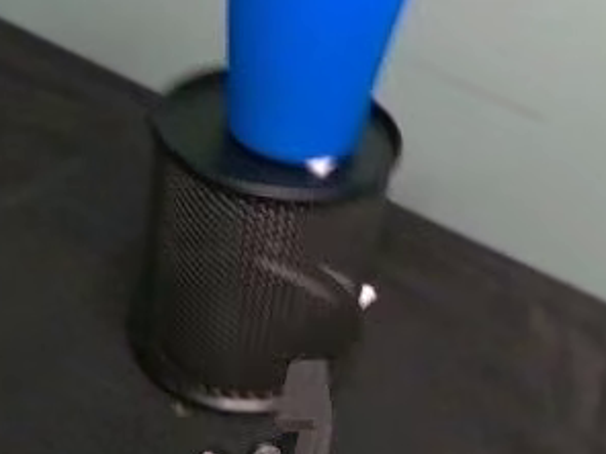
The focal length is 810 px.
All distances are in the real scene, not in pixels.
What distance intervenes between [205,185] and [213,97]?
0.162 feet

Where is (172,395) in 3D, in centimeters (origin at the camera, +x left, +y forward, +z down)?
(4.5, 30.6, 5.9)

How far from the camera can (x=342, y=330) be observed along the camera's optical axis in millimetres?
304

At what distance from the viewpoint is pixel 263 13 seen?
0.230 m

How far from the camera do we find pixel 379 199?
266mm

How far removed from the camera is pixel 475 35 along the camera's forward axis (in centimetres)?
62.4

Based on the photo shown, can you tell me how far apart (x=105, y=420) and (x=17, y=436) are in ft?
0.087

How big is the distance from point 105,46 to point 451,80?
1.278 ft

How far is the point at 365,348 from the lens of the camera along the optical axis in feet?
1.104

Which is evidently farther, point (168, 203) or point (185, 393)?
point (185, 393)

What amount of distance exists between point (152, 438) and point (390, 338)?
102 millimetres

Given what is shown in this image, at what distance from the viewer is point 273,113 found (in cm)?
24.9

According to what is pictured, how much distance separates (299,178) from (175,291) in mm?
62

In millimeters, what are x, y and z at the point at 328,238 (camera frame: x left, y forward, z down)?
(-9, 259, 3)

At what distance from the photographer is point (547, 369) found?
33.8cm

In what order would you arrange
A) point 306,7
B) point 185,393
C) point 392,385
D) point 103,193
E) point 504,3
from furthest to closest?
point 504,3, point 103,193, point 392,385, point 185,393, point 306,7

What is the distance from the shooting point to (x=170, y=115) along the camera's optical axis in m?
0.269

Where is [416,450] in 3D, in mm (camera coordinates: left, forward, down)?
(-42, 299, 80)

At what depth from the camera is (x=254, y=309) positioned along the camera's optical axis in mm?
274

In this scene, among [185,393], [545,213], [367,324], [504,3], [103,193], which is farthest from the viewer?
[545,213]

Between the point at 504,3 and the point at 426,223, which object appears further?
the point at 504,3

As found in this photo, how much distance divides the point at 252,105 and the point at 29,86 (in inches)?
9.45
